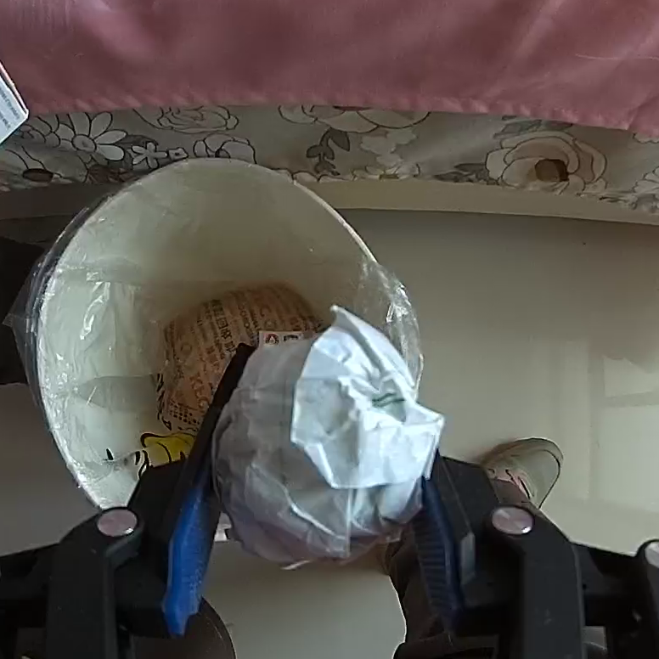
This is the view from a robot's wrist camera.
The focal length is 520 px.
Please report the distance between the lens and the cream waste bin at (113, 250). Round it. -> about 38 centimetres
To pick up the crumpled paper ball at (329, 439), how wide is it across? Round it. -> about 4 centimetres
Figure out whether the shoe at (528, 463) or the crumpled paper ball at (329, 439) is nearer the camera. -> the crumpled paper ball
